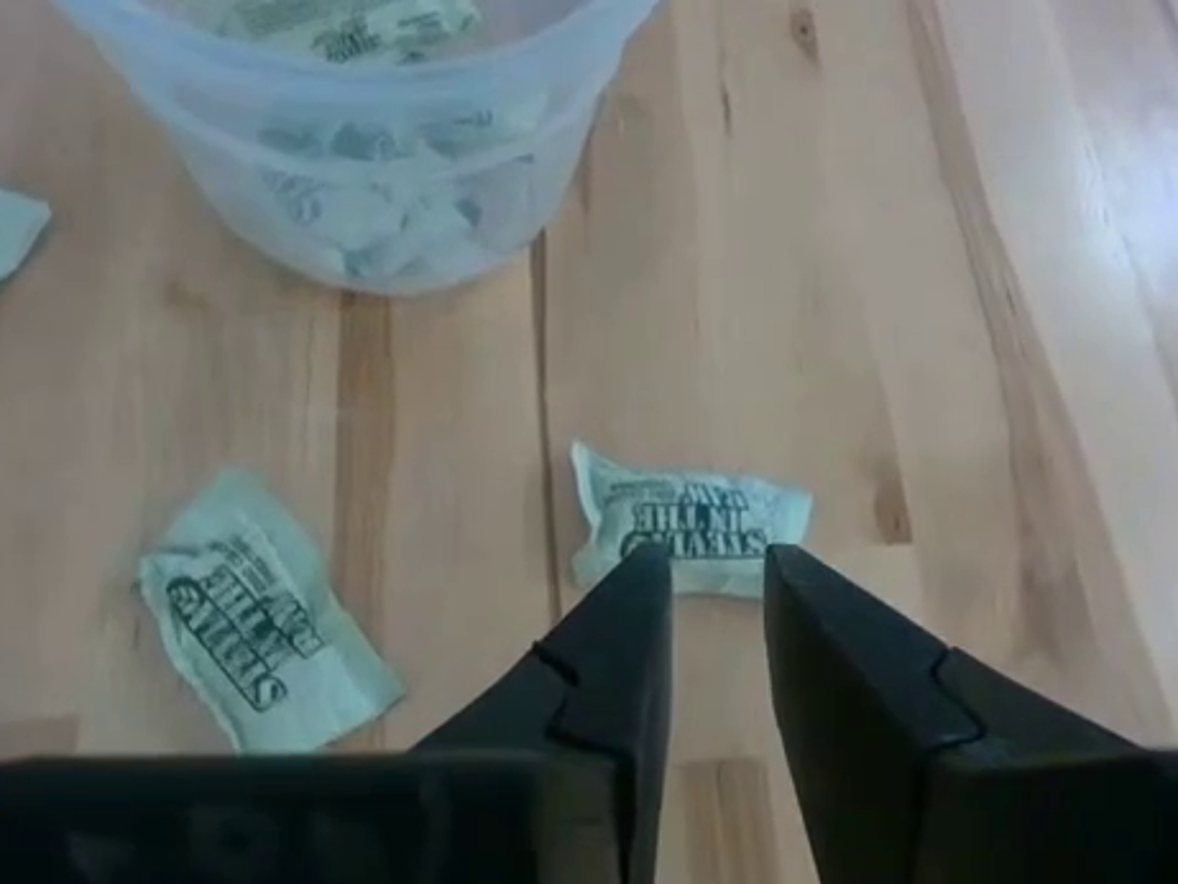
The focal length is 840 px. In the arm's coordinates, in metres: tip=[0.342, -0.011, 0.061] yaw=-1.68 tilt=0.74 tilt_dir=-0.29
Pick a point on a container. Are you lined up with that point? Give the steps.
Container: pixel (382, 167)
Spot straight below the gripper: (650, 659)
Gap right in the image ~ -0.053 m
Gap up in the image ~ 0.064 m
Image right, in the arm's axes = (cos(yaw), sin(yaw)) = (cos(-1.68), sin(-1.68)) = (-0.109, -0.994)
Image up, in the arm's axes = (-sin(yaw), cos(yaw)) = (0.994, -0.109)
Move = gap right * image right + gap up * image up = -0.053 * (-0.109, -0.994) + 0.064 * (0.994, -0.109) = (0.069, 0.046) m
Goal = tip + move = (0.342, -0.011) + (0.069, 0.046) = (0.411, 0.035) m
Length of the move = sqrt(0.069**2 + 0.046**2) = 0.083 m
Lined up (within 0.02 m)? 0.083 >= 0.02, so no
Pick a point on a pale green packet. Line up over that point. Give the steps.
Pale green packet: pixel (290, 678)
Spot straight below the gripper: (650, 659)
Gap right in the image ~ -0.071 m
Gap up in the image ~ -0.007 m
Image right, in the arm's axes = (cos(yaw), sin(yaw)) = (cos(-1.68), sin(-1.68)) = (-0.109, -0.994)
Image up, in the arm's axes = (-sin(yaw), cos(yaw)) = (0.994, -0.109)
Move = gap right * image right + gap up * image up = -0.071 * (-0.109, -0.994) + (-0.007) * (0.994, -0.109) = (0.001, 0.071) m
Goal = tip + move = (0.342, -0.011) + (0.001, 0.071) = (0.343, 0.060) m
Length of the move = sqrt(0.001**2 + 0.071**2) = 0.071 m
Lined up to begin with (within 0.02 m)? 0.071 >= 0.02, so no
